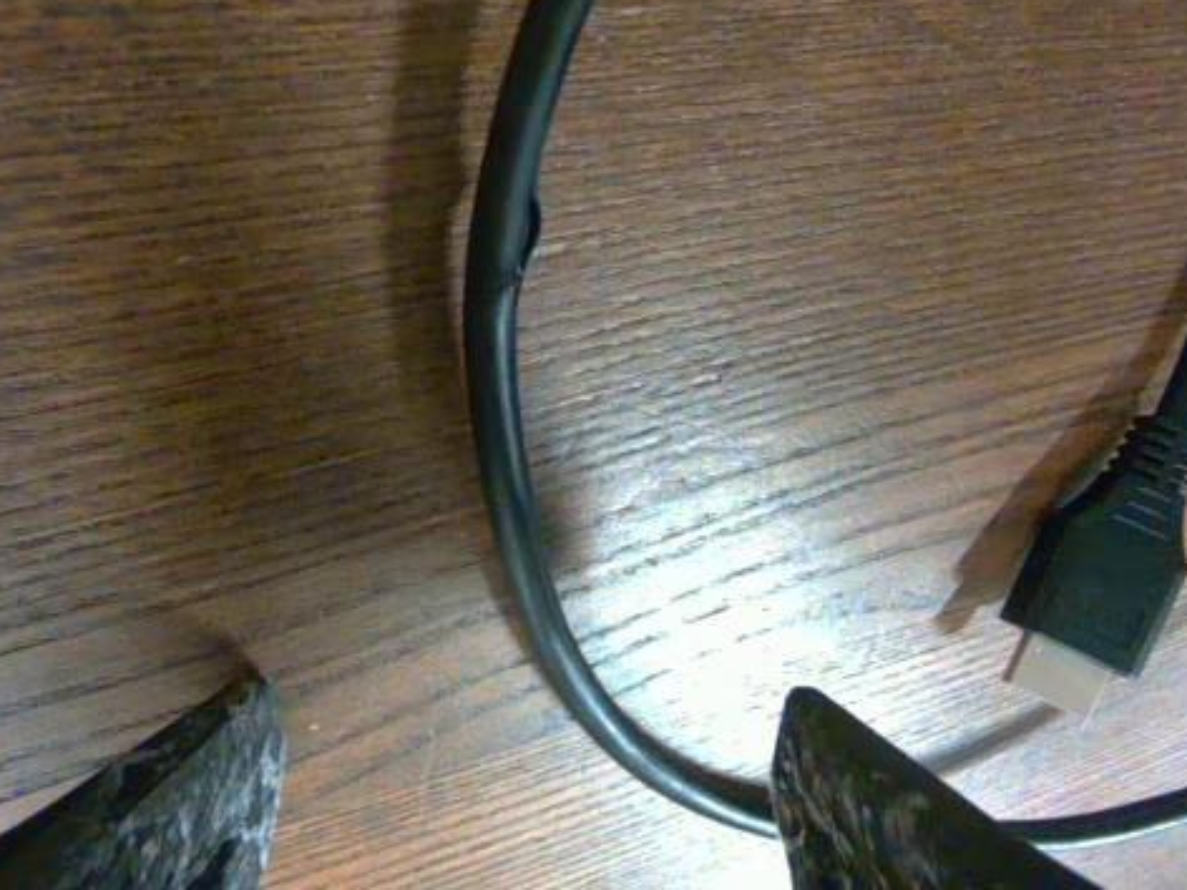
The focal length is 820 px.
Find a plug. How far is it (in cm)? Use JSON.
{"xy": [1102, 574], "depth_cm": 13.6}
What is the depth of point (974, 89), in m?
0.108
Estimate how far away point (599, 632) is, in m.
0.113
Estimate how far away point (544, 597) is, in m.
0.104
